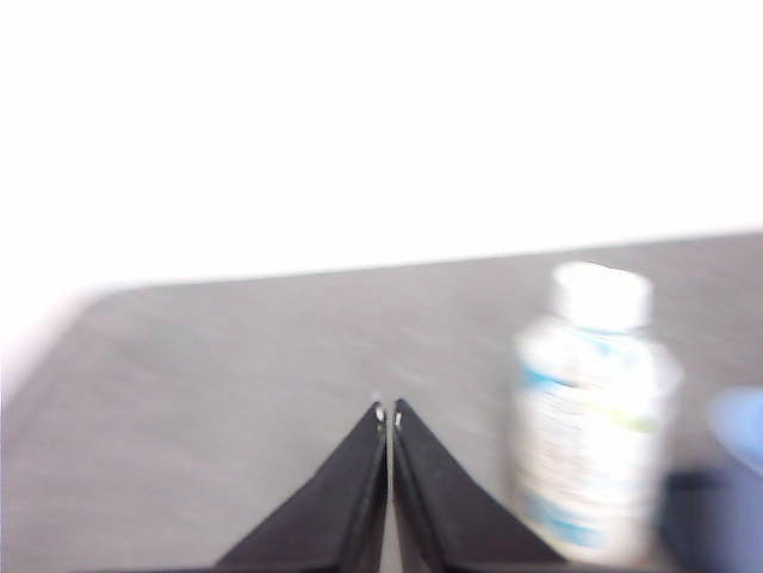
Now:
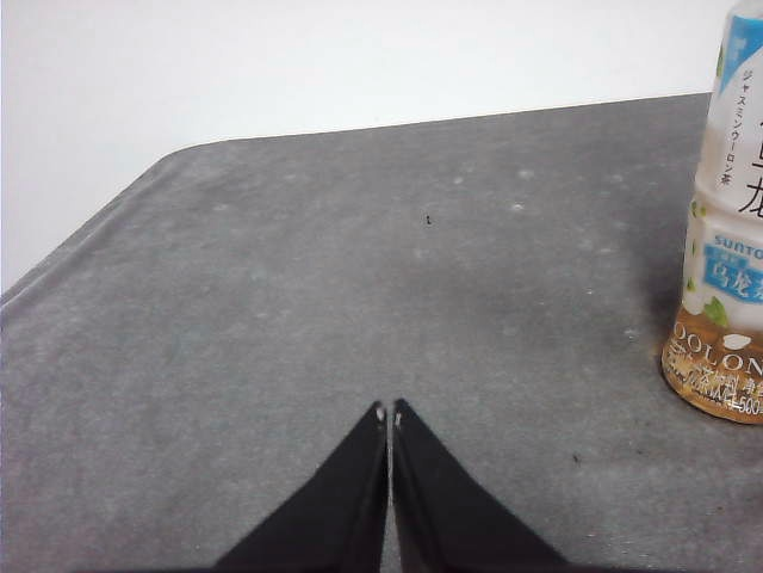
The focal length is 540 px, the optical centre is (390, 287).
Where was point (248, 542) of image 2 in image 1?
on the gripper
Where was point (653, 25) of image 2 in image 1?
[510, 196]
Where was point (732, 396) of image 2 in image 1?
out of view
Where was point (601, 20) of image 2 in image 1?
[468, 191]
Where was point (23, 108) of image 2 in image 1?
out of view
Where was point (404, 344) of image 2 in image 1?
hidden
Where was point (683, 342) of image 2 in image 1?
hidden
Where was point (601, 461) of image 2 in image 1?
out of view
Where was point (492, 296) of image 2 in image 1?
hidden
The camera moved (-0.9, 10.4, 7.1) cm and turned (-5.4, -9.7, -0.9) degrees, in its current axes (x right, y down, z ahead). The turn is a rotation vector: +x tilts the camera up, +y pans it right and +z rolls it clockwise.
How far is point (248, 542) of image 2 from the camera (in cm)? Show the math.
Match in image 1: it moves with the camera, so can't triangulate
Depth ≈ 7.2 cm
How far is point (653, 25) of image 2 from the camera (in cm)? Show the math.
Match in image 1: (510, 196)
Lens distortion: small
Without the rotation = (510, 196) rotated by (5.4, 9.7, 0.9) degrees = (617, 139)
Shift in y = 139 - 25 = 114 px
Pixels from centre = 139 - 287 = -148 px
Depth = (focal length × move down - pixels from centre × move ahead) / shift = (540 × 10.4 - (-148) × 7.1) / 114 = (5616 - (-1050.8)) / 114 = 6666.8 / 114 = 58.5 cm
